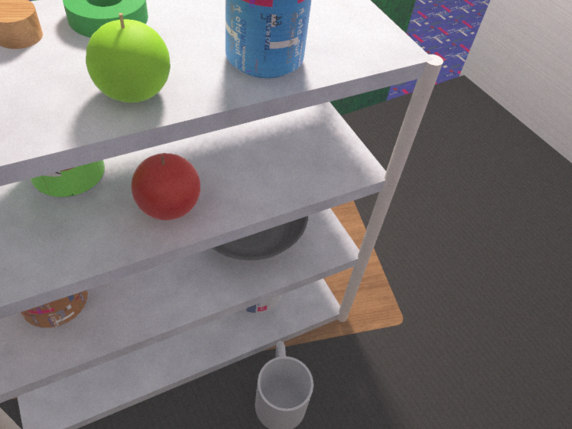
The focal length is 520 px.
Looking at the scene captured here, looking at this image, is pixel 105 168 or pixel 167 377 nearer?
pixel 105 168

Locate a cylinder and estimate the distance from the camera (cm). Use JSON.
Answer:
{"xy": [14, 23], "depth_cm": 40.9}

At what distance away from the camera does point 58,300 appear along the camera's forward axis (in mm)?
565

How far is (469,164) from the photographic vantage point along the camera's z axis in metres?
1.095

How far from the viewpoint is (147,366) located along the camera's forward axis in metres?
0.740

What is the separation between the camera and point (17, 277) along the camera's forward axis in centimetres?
46.6

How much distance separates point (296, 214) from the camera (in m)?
0.552

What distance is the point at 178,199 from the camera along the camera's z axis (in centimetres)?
48.4

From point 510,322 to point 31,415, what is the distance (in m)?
0.734

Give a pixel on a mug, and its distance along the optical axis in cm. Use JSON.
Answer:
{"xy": [283, 391], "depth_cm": 74.8}

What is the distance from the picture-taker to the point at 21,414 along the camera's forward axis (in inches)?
26.92

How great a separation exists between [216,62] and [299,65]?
0.070 metres

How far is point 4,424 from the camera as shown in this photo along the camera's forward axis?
58.2 centimetres

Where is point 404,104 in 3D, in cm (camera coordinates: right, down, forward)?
(27.2, -25.4, 120.4)

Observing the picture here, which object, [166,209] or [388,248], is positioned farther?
[388,248]

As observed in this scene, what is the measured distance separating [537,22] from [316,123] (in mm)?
715

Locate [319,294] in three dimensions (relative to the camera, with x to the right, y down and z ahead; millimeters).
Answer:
(54, 129, 841)

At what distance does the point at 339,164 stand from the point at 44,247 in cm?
32.0

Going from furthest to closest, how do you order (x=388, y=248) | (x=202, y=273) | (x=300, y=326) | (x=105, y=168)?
(x=388, y=248)
(x=300, y=326)
(x=202, y=273)
(x=105, y=168)
